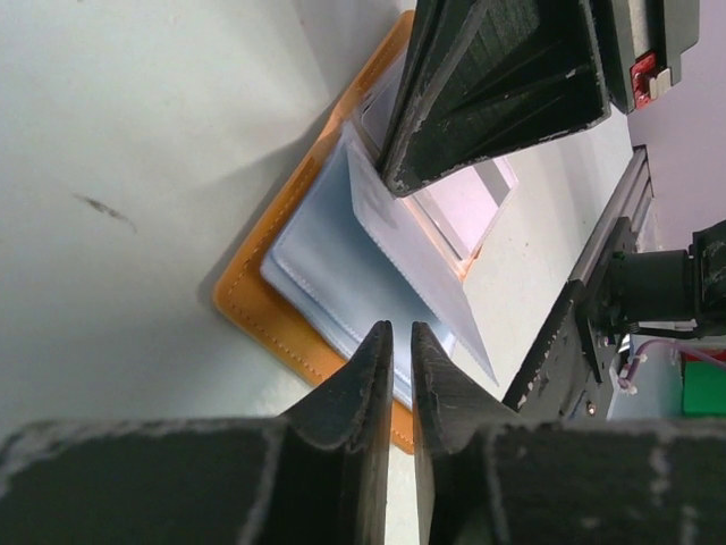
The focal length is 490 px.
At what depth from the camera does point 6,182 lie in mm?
105

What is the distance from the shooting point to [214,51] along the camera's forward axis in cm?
14.4

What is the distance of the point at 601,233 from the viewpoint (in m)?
0.439

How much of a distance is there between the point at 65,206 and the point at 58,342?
0.030 m

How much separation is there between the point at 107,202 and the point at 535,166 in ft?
0.921

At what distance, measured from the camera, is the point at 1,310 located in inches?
4.03

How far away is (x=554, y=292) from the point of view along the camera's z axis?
0.336m

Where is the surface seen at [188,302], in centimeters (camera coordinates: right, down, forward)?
(-4.5, 0.8, 13.2)

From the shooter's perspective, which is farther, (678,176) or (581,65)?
(678,176)

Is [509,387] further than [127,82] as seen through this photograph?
Yes

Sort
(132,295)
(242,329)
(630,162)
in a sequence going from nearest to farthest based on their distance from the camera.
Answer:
(132,295) < (242,329) < (630,162)

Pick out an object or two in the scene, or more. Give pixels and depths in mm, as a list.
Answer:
- open orange card holder (244, 316): 141 mm

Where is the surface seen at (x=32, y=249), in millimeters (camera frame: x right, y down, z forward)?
(-68, -5, 107)

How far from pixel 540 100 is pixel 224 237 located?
0.364ft

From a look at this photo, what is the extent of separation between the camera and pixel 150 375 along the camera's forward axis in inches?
4.82

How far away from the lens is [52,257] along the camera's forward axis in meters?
0.110

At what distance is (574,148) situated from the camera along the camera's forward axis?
15.79 inches

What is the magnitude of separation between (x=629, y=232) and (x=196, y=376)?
480 millimetres
